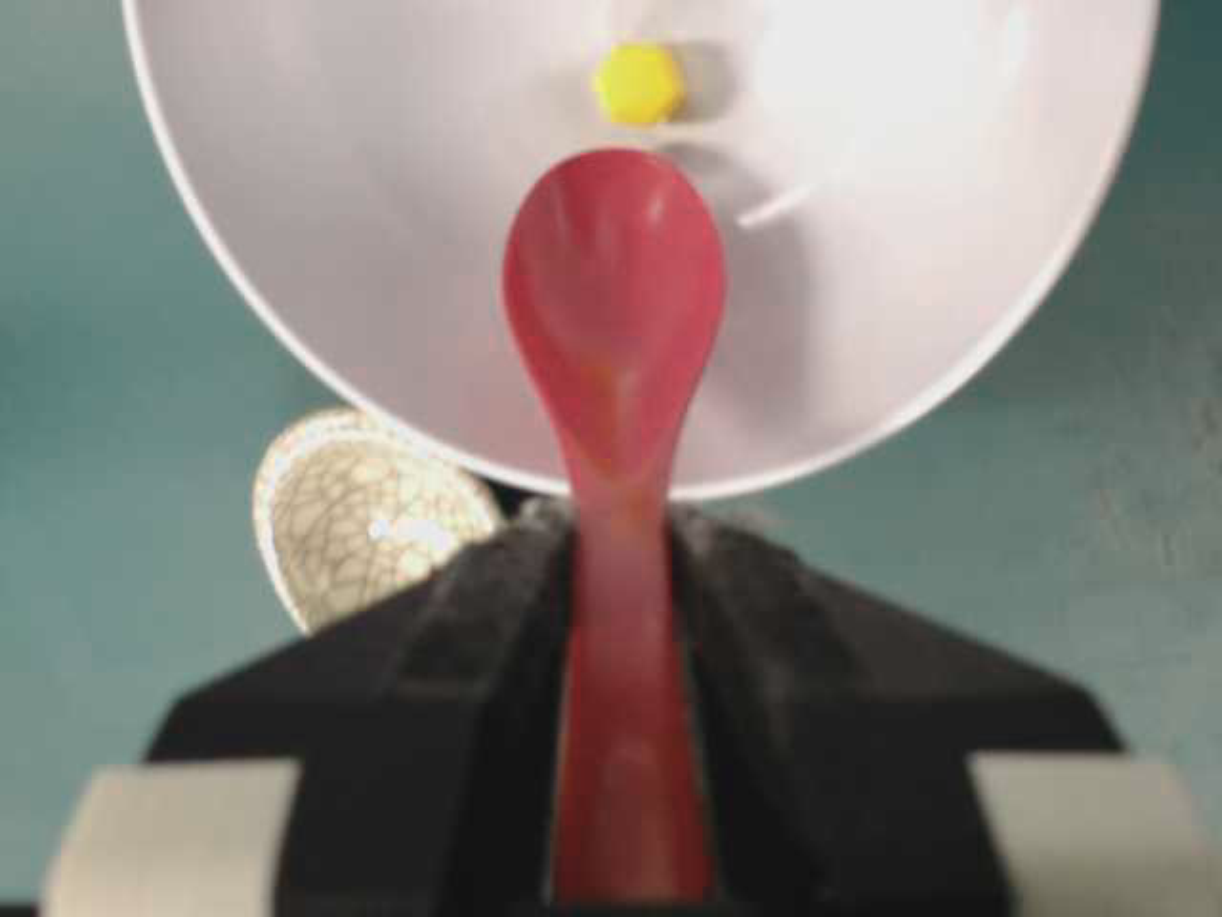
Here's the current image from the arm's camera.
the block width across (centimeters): 1.5
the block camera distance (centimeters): 20.9
